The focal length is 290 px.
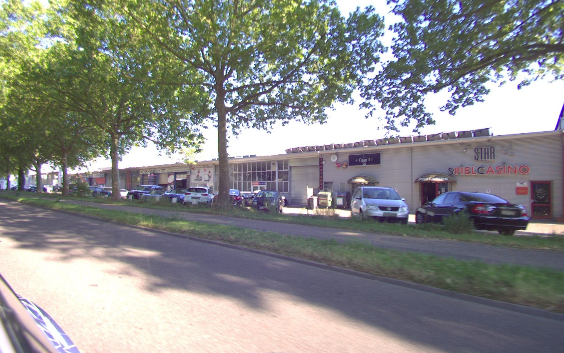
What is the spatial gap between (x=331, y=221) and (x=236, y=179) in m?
29.0

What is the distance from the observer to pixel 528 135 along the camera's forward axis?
1803 cm

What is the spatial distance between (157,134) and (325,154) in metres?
17.4

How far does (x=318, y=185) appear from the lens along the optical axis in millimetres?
28836

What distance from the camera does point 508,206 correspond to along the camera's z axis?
348 inches

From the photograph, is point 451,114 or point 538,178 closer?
point 451,114

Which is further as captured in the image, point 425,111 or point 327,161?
point 327,161

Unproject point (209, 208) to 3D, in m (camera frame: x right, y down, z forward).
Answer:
(-4.11, 1.91, 17.51)

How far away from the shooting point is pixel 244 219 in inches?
493

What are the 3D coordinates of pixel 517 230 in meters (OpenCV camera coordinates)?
(7.44, 1.65, 9.08)

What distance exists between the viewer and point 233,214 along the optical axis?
14.1m

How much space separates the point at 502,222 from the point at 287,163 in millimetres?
23161

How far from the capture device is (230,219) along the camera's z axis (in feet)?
42.4

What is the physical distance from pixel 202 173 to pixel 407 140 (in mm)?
27581

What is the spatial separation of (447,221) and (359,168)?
17071 millimetres

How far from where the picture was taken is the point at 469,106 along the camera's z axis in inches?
434

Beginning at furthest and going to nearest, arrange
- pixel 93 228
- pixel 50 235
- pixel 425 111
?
pixel 425 111, pixel 93 228, pixel 50 235

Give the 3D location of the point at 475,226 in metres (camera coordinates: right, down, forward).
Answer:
(5.87, 1.47, 8.71)

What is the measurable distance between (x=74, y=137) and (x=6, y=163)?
32370mm

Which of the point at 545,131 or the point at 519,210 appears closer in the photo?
the point at 519,210

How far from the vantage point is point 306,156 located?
95.9ft

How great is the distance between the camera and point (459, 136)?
70.7 ft

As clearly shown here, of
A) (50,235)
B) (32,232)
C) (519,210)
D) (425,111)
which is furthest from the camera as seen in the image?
(425,111)
